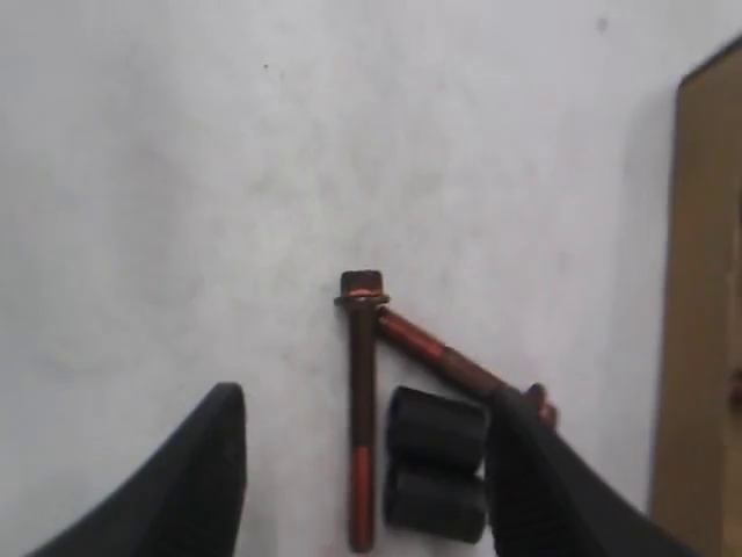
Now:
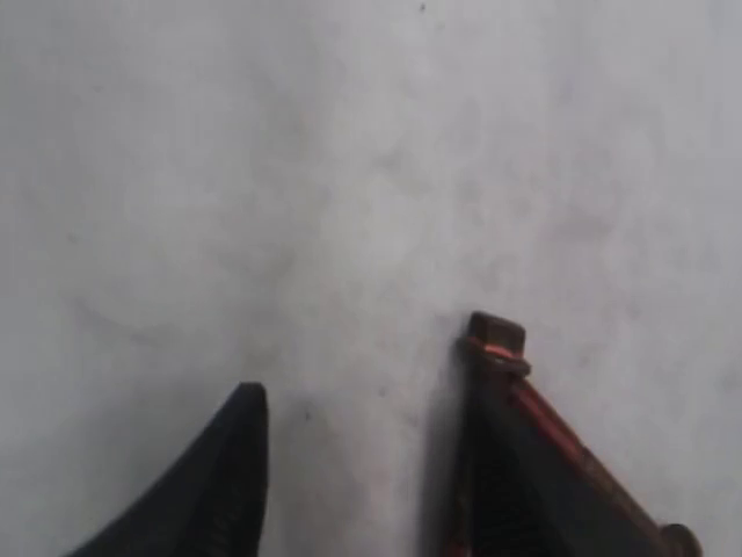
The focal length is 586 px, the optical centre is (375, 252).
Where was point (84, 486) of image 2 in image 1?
[100, 478]
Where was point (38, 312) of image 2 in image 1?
[35, 353]
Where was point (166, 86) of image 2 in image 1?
[85, 164]
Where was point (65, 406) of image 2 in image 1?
[71, 419]
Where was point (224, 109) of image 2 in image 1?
[131, 168]
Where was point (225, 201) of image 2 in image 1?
[149, 234]
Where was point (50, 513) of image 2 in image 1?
[80, 505]
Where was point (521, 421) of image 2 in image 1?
on the gripper
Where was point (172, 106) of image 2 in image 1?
[93, 177]
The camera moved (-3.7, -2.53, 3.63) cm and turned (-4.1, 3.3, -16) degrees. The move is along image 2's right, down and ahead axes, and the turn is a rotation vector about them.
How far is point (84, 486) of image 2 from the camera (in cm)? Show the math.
Match in image 1: (100, 478)
Lens distortion: small
Without the rotation = (100, 478) rotated by (4.1, -3.3, 16) degrees = (17, 349)
Shift in y = 349 - 486 = -137 px
Pixels from centre = 349 - 252 = 97 px
Depth = (focal length * move down - pixels from centre * move ahead) / shift = (586 * (-2.53) - 97 * 3.63) / (-137) = (-1482.58 - 352.11) / (-137) = -1834.69 / (-137) = 13.4 cm
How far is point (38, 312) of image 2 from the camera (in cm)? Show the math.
Match in image 1: (35, 353)
Lens distortion: small
Without the rotation = (35, 353) rotated by (4.1, -3.3, 16) degrees = (-19, 209)
Shift in y = 209 - 312 = -103 px
Pixels from centre = 209 - 252 = -43 px
Depth = (focal length * move down - pixels from centre * move ahead) / shift = (586 * (-2.53) - (-43) * 3.63) / (-103) = (-1482.58 - (-156.09)) / (-103) = -1326.49 / (-103) = 12.9 cm
